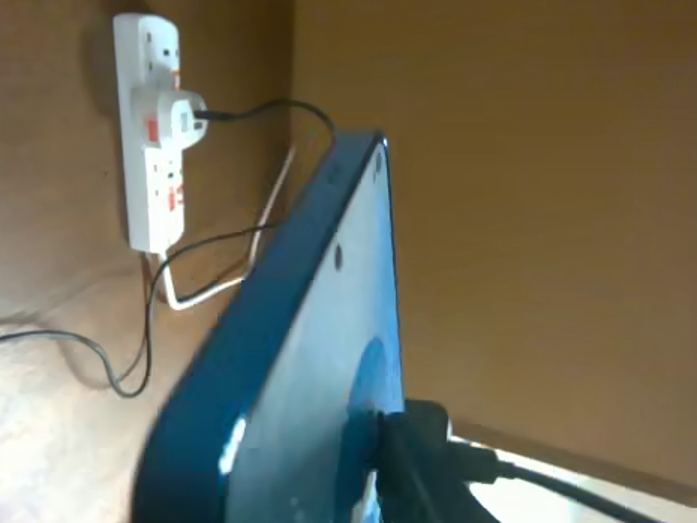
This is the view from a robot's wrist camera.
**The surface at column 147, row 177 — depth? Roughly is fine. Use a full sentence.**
As far as I can tell, the surface at column 147, row 177 is 43 cm from the camera.

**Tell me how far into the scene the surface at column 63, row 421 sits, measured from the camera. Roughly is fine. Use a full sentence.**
The camera depth at the surface at column 63, row 421 is 41 cm.

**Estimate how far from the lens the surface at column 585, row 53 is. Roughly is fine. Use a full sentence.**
Looking through the camera, the surface at column 585, row 53 is about 64 cm away.

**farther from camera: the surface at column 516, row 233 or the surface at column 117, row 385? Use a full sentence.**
In terms of distance to the camera, between the surface at column 516, row 233 and the surface at column 117, row 385 the larger belongs to the surface at column 516, row 233.

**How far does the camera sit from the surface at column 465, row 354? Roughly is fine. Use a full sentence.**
From where the picture was taken, the surface at column 465, row 354 is about 84 cm away.

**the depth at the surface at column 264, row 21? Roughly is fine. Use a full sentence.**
In this image, the depth of the surface at column 264, row 21 is roughly 65 cm.

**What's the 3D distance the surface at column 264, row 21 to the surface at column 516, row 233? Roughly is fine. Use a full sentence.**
A straight line from the surface at column 264, row 21 to the surface at column 516, row 233 would be 47 cm long.

